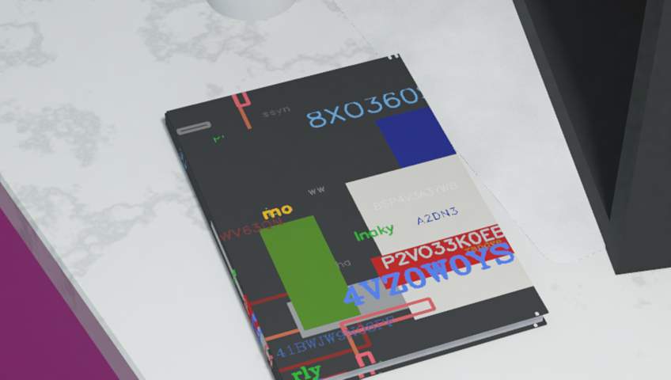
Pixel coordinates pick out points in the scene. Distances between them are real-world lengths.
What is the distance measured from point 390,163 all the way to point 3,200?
19.2 centimetres

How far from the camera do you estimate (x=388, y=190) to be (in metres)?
0.85

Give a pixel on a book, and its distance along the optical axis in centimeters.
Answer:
(350, 224), 83.7 centimeters

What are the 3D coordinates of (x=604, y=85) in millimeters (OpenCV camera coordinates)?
(134, -52, 891)

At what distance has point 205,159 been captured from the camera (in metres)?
0.87

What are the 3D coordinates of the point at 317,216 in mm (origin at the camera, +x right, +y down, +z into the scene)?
(-8, 12, 840)

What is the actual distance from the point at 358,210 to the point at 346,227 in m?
0.01

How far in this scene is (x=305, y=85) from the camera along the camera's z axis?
0.90m

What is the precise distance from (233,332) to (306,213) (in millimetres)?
73

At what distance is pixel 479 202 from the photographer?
2.778 feet

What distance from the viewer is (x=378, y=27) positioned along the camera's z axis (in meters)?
0.95

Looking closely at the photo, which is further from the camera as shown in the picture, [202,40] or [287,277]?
[202,40]

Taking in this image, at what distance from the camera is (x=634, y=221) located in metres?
0.80

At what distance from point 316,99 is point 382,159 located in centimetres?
5.3

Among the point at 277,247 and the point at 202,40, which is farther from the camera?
the point at 202,40

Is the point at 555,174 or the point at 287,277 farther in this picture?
the point at 555,174

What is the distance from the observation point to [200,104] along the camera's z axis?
35.12 inches

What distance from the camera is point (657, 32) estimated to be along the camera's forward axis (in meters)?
0.72
